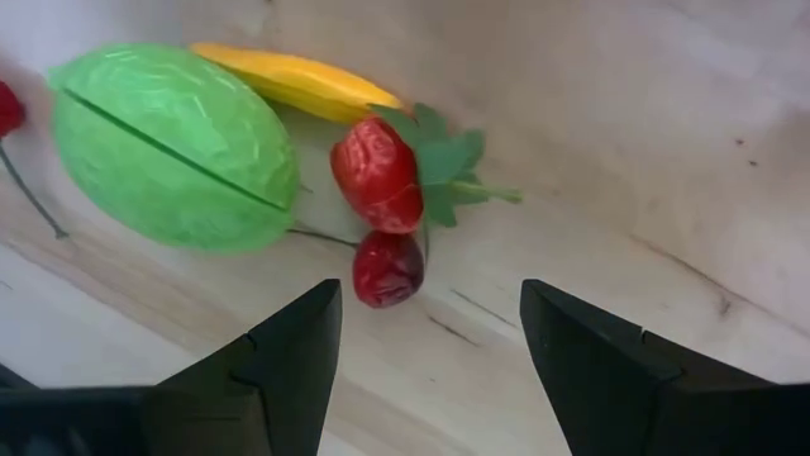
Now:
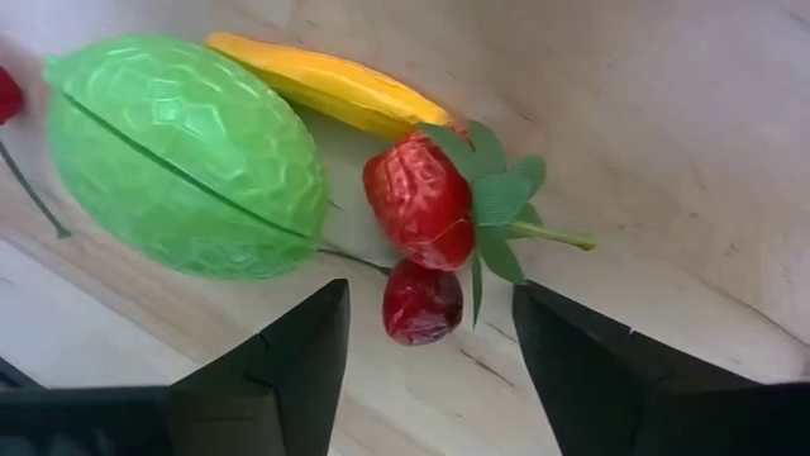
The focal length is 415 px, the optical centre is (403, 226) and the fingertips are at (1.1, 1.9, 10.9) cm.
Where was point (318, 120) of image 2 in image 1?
[290, 115]
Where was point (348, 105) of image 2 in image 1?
[315, 98]
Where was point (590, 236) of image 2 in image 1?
[519, 192]
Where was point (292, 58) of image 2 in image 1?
[265, 60]
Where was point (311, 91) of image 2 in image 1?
[283, 88]
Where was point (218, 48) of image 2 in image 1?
[202, 55]
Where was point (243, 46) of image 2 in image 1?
[223, 52]
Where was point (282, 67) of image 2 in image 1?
[257, 68]
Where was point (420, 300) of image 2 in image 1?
[384, 264]
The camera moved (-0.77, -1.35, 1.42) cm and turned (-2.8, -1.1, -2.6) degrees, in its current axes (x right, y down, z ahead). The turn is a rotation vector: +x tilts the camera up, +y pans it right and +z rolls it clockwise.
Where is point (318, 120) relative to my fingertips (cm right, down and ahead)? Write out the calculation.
Match in image 1: (290, 115)
Lens distortion: small
Without the rotation = (290, 115) rotated by (2.8, 1.1, 2.6) degrees = (303, 89)
Disparity in y = 89 − 120 = -31 px
Pixels from centre = 89 − 226 = -137 px
Depth = (focal length × move down − pixels from centre × move ahead) / disparity = (415 × (-1.35) − (-137) × 1.42) / (-31) = (-560.25 − (-194.54)) / (-31) = -365.71 / (-31) = 11.8 cm
Right of the camera = (x − centre x) × depth / focal length = (318 − 403) × 11.8 / 415 = -2.4 cm
Down from the camera = (y − centre y) × depth / focal length = (120 − 226) × 11.8 / 415 = -3.0 cm
From the fingertips = (right, down, depth) − fingertips = (-2.4, -3.0, 11.8) − (1.1, 1.9, 10.9) = (-3.5, -4.9, 0.9) cm
Would closing now pinch that exact spot? no
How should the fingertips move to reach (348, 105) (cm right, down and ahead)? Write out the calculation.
Match in image 1: (315, 98)
Lens distortion: small
Without the rotation = (315, 98) rotated by (2.8, 1.1, 2.6) degrees = (328, 72)
Disparity in y = 72 − 105 = -33 px
Pixels from centre = 72 − 226 = -154 px
Depth = (focal length × move down − pixels from centre × move ahead) / disparity = (415 × (-1.35) − (-154) × 1.42) / (-33) = (-560.25 − (-218.68)) / (-33) = -341.57 / (-33) = 10.4 cm
Right of the camera = (x − centre x) × depth / focal length = (348 − 403) × 10.4 / 415 = -1.4 cm
Down from the camera = (y − centre y) × depth / focal length = (105 − 226) × 10.4 / 415 = -3.0 cm
From the fingertips = (right, down, depth) − fingertips = (-1.4, -3.0, 10.4) − (1.1, 1.9, 10.9) = (-2.5, -4.9, -0.5) cm
Would closing now pinch that exact spot? no
